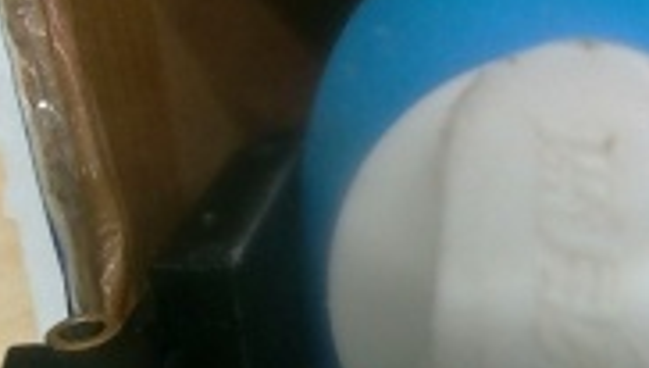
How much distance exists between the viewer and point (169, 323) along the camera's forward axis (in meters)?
0.076

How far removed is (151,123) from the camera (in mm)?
94

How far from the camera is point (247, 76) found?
14.9 centimetres

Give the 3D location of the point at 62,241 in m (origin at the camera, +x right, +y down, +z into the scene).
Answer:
(-0.024, 0.005, 0.079)

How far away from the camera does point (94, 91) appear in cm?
9.7

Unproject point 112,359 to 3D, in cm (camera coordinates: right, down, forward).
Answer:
(-1.8, 1.5, 7.2)

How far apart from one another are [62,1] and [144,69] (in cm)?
1.8

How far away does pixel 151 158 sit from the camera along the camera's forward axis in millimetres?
90

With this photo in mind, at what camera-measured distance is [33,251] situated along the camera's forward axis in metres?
0.299

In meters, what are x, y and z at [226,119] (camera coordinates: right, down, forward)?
(-0.016, -0.011, 0.134)

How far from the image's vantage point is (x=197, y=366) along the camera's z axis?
77mm

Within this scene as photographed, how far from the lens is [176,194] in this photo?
94 mm

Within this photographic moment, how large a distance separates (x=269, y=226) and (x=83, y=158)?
26 mm

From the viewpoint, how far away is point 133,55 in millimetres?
108
